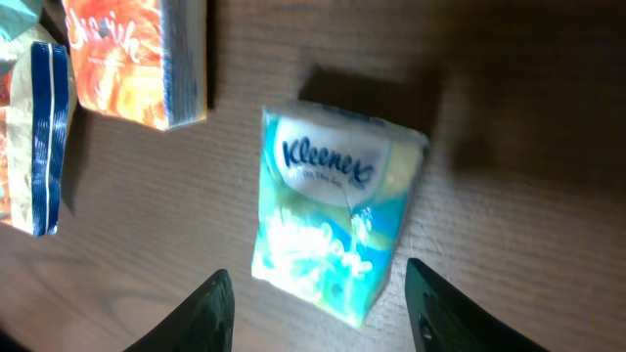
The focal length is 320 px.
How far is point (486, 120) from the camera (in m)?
0.10
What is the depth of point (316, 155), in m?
0.10
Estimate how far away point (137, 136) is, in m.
0.17
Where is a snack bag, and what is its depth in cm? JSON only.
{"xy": [138, 38], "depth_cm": 10.9}
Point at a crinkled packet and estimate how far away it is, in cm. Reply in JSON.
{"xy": [342, 157], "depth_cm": 9.2}
